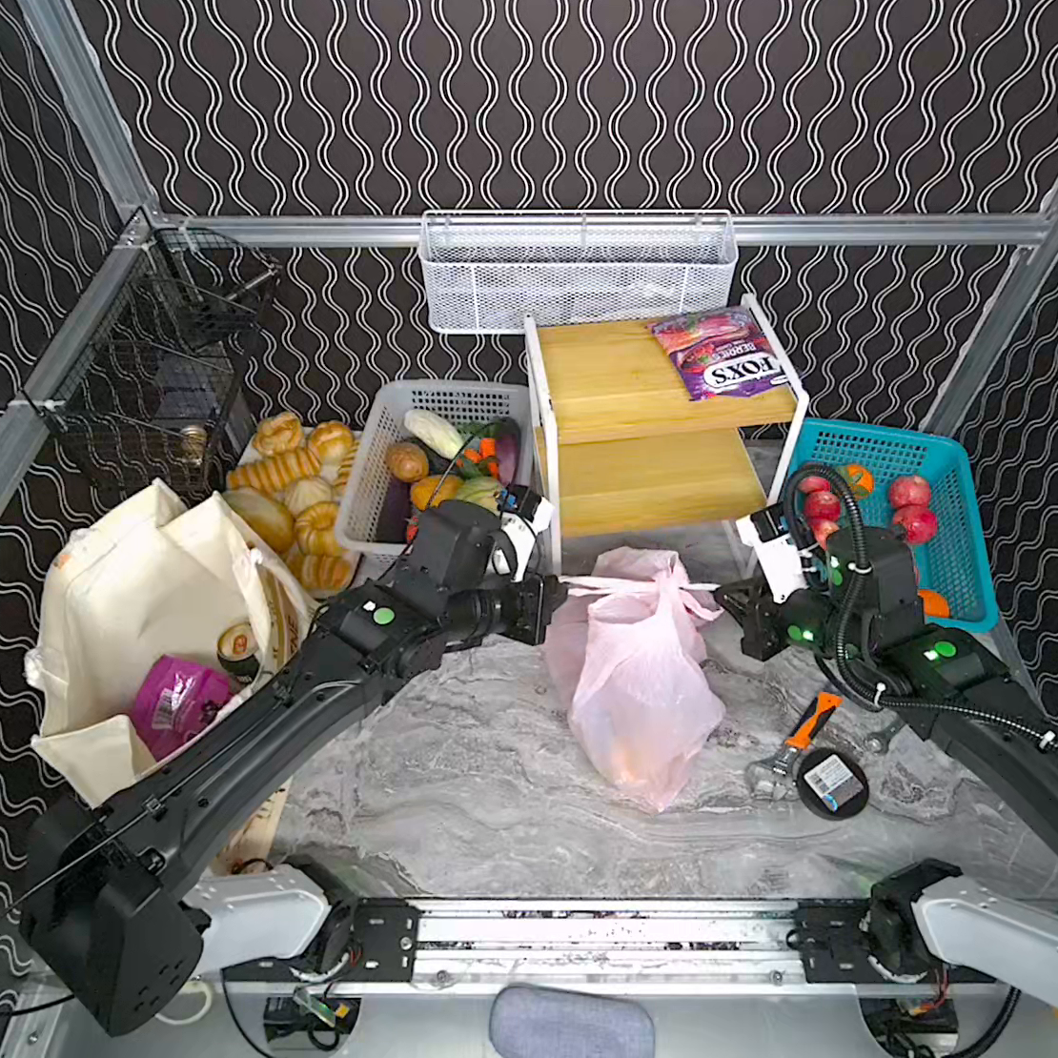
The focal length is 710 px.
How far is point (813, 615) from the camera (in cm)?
66.2
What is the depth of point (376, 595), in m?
0.568
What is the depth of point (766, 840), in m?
0.831
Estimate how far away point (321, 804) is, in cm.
85.5
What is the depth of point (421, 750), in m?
0.895
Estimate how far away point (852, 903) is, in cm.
79.0
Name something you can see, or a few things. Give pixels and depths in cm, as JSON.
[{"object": "purple Fox's candy bag", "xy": [719, 355], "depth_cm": 81.8}, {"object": "black round tape measure", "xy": [833, 786], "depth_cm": 84.6}]
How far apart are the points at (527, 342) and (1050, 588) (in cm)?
77.4
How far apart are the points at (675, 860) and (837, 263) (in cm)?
82.7
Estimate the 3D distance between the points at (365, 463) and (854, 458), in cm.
77.0
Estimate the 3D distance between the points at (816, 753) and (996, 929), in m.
0.316
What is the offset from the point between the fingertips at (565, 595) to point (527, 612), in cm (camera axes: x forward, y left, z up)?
-9.8, 3.8, -0.6
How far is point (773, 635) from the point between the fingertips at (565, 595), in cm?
21.6
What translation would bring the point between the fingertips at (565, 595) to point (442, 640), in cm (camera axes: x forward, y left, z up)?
-19.2, 10.3, -1.6
